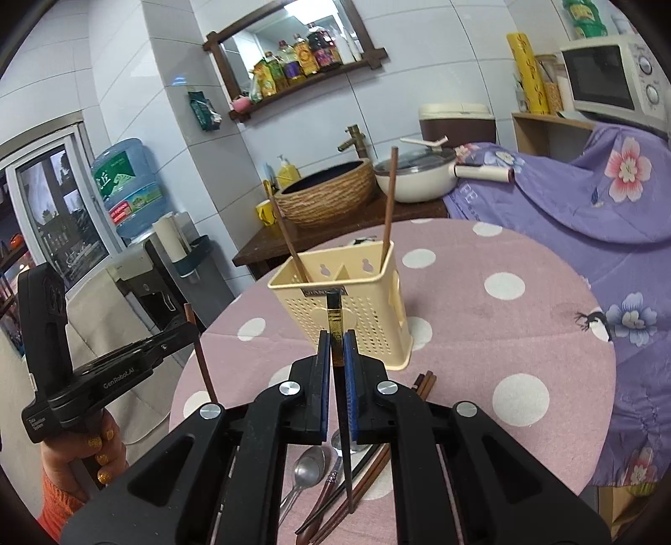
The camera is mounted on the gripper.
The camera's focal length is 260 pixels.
Is the surface at (x=202, y=338) nearer to the point the photo was taken from than the surface at (x=442, y=92)? Reply YES or NO.
=> YES.
How far away does the surface at (x=249, y=68) sit from the point where this was shot? A rough figure will do.
=> The surface at (x=249, y=68) is at a depth of 938 millimetres.
how far away is the surface at (x=219, y=262) from the camera in this shot
A rough figure will do.
=> The camera depth at the surface at (x=219, y=262) is 1083 millimetres.
What's the 3D distance the surface at (x=246, y=130) to the surface at (x=443, y=226)? A rough figure will do.
=> Measured point to point, the surface at (x=246, y=130) and the surface at (x=443, y=226) are 1066 millimetres apart.
How far away does the surface at (x=135, y=320) sit from the point where this was shot? A rough figure will do.
=> The surface at (x=135, y=320) is at a depth of 919 millimetres.
Under 1000 millimetres from the camera, the surface at (x=443, y=226)? Reply YES or NO.
=> YES.
Estimate how far from the lens the surface at (x=246, y=130) is. A rough figure will do.
=> The image puts the surface at (x=246, y=130) at a depth of 1111 millimetres.
